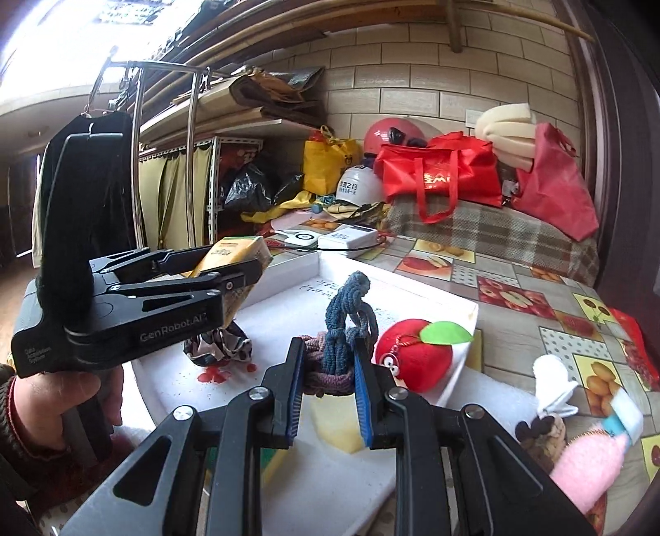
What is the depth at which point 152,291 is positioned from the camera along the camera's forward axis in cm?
11.2

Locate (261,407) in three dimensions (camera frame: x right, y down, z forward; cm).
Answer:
(-2.0, 4.0, 7.1)

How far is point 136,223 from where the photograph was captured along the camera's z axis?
667 millimetres

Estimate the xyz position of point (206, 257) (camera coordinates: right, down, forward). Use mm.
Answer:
(-98, -19, 192)

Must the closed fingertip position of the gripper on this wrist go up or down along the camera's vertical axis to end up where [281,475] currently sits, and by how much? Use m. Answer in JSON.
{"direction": "down", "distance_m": 0.089}

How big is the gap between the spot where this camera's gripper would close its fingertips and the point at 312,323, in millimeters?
159

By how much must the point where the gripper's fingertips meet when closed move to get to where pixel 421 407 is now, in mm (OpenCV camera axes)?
(27, 2, -64)

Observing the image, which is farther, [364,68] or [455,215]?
[364,68]

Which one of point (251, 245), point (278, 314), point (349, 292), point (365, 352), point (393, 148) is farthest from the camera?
point (393, 148)

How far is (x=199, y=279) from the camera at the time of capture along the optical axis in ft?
0.438

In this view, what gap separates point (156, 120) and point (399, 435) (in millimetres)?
1464

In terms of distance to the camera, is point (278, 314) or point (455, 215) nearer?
point (278, 314)

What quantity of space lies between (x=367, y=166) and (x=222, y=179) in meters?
0.640

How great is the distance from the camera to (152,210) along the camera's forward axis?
1288 mm

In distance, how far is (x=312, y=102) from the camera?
0.983 meters

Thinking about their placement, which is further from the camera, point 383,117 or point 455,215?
point 383,117

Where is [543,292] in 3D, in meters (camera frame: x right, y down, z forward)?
(0.448, 0.027, 0.383)

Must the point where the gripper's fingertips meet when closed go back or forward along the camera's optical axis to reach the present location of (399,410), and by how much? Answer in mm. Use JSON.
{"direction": "back", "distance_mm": 61}

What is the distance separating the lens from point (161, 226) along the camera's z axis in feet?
4.153

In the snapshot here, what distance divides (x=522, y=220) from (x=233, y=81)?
0.987 metres

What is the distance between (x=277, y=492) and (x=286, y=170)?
4.293 ft

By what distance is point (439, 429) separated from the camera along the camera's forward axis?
61 millimetres

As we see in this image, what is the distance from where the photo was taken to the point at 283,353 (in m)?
0.236

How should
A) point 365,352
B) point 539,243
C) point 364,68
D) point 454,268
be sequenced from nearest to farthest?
1. point 365,352
2. point 454,268
3. point 539,243
4. point 364,68

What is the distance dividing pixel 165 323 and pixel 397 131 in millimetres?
919

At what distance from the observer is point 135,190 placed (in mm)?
624

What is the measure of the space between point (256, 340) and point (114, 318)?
180mm
